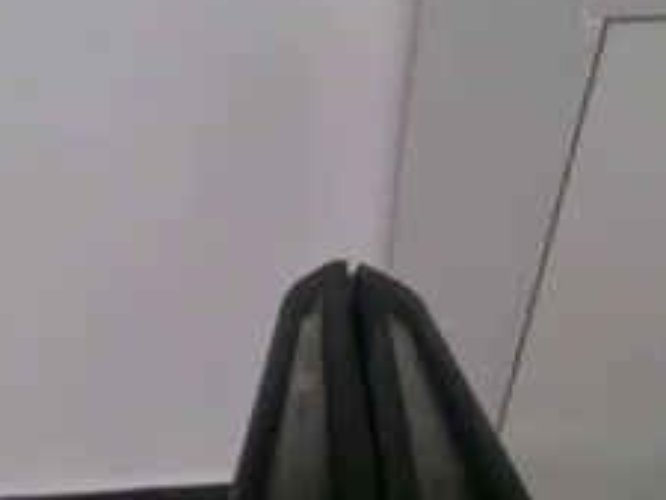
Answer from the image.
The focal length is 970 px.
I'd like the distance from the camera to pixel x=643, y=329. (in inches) 19.3 inches.
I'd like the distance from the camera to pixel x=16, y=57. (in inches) 25.7 inches.
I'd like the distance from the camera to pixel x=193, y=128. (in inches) 27.8 inches.
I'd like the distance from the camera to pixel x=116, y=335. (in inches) 32.7 inches.
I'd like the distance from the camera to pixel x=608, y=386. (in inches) 20.4 inches.
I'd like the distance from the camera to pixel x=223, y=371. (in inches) 34.5 inches.
